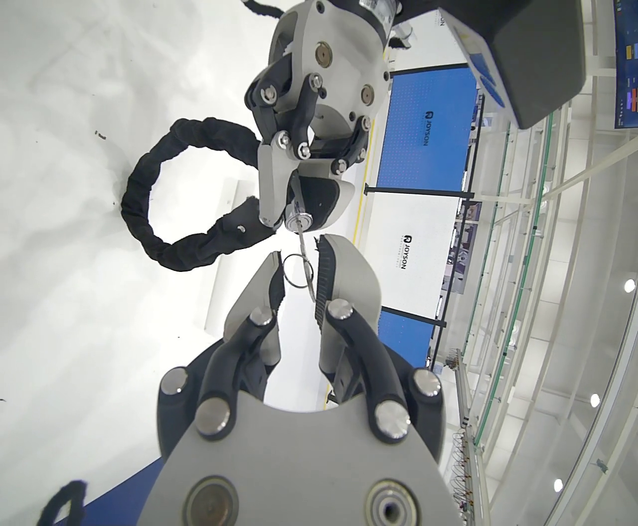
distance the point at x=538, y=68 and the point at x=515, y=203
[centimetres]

566.4 centimetres

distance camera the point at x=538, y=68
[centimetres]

7.7 centimetres

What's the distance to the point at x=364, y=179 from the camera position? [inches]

126.0 inches

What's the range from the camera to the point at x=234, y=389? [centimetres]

6.3 centimetres

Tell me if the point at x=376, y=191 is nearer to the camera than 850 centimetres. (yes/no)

Yes

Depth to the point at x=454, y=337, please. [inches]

218.8 inches

